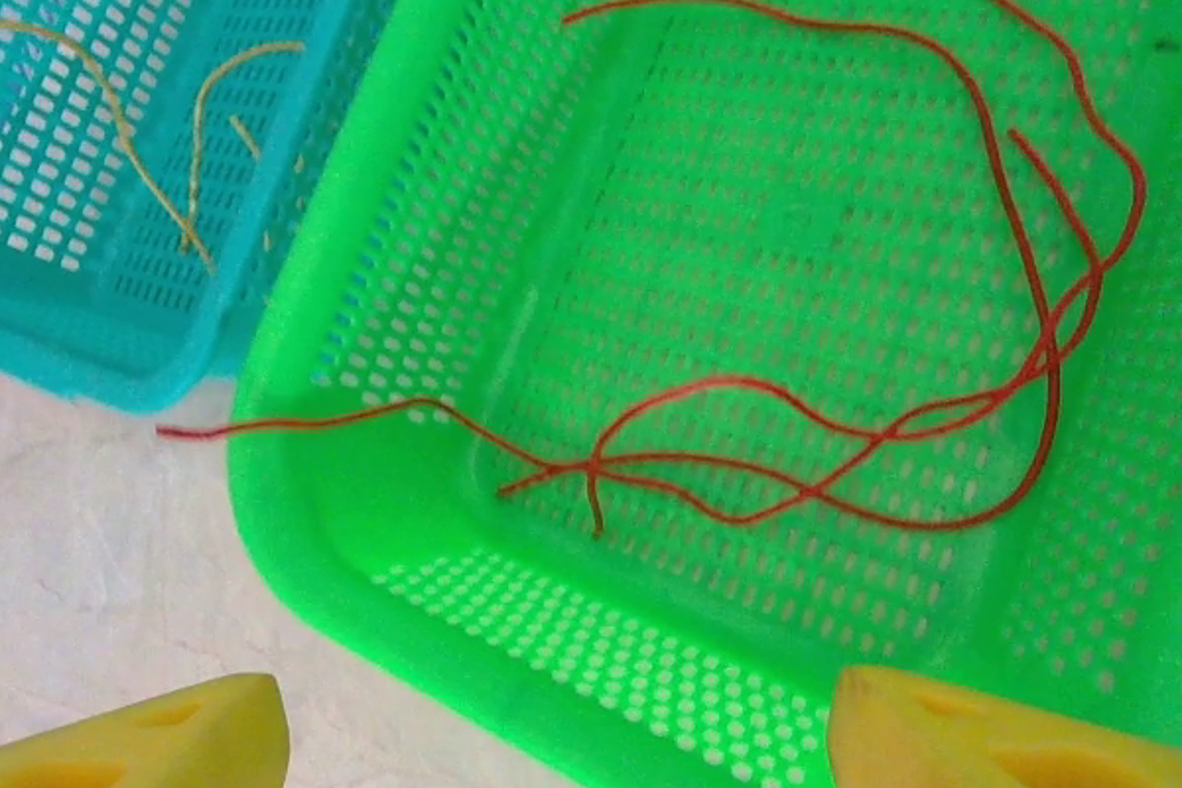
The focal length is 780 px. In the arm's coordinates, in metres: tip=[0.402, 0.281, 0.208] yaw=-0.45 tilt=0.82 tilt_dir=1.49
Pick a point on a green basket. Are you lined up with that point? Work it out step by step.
Green basket: pixel (584, 219)
Going straight down, the gripper lands at: (746, 676)
Error right in the image ≈ -0.053 m
Error up in the image ≈ 0.181 m
Image right, in the arm's axes = (cos(yaw), sin(yaw)) = (cos(-0.45), sin(-0.45)) = (0.900, -0.435)
Image up, in the arm's axes = (-sin(yaw), cos(yaw)) = (0.435, 0.900)
Move = error right × image right + error up × image up = -0.053 × (0.900, -0.435) + 0.181 × (0.435, 0.900) = (0.031, 0.186) m
Goal = tip + move = (0.402, 0.281) + (0.031, 0.186) = (0.433, 0.467) m
Length of the move = √(0.031² + 0.186²) = 0.189 m
Lined up (within 0.02 m)? 0.189 ≥ 0.02, so no
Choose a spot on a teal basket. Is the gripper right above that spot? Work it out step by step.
Teal basket: pixel (60, 278)
Going straight down, the gripper lands at: (746, 676)
Error right in the image ≈ -0.359 m
Error up in the image ≈ 0.212 m
Image right, in the arm's axes = (cos(yaw), sin(yaw)) = (cos(-0.45), sin(-0.45)) = (0.900, -0.435)
Image up, in the arm's axes = (-sin(yaw), cos(yaw)) = (0.435, 0.900)
Move = error right × image right + error up × image up = -0.359 × (0.900, -0.435) + 0.212 × (0.435, 0.900) = (-0.231, 0.347) m
Goal = tip + move = (0.402, 0.281) + (-0.231, 0.347) = (0.171, 0.628) m
Length of the move = √((-0.231)² + 0.347²) = 0.417 m
Lined up (within 0.02 m)? 0.417 ≥ 0.02, so no
